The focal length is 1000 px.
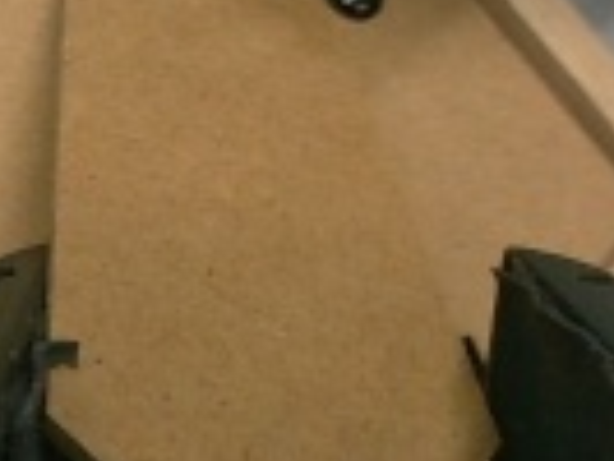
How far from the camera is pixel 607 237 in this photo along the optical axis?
0.14 meters

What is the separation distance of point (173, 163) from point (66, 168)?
0.01 metres

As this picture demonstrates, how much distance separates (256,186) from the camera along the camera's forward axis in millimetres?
101

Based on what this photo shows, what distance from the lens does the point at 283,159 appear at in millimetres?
106

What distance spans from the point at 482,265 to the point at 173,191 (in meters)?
0.05

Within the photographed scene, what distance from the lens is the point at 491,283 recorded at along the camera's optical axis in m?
0.13

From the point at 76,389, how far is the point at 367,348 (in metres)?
0.03

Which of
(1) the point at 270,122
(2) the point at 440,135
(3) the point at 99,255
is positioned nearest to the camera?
(3) the point at 99,255

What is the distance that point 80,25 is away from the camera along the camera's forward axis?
10.5 cm

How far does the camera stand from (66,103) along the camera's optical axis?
3.78 inches

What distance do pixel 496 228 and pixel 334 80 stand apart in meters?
0.03

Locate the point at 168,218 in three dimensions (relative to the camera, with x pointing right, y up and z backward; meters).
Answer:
(-0.013, 0.001, -0.093)

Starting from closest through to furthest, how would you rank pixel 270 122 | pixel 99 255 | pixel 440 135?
1. pixel 99 255
2. pixel 270 122
3. pixel 440 135

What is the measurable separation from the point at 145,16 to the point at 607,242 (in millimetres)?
72

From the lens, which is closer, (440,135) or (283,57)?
(283,57)

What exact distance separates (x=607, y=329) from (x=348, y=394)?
0.02 metres

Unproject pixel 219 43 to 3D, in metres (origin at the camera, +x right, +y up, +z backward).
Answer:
(-0.010, 0.021, -0.113)

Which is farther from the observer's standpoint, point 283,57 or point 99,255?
point 283,57

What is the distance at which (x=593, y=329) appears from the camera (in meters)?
0.08

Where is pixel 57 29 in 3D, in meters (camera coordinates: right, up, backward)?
(-0.029, 0.023, -0.113)

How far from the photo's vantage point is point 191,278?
0.09 metres

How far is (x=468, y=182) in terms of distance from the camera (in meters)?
0.14

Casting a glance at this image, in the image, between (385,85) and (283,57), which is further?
(385,85)
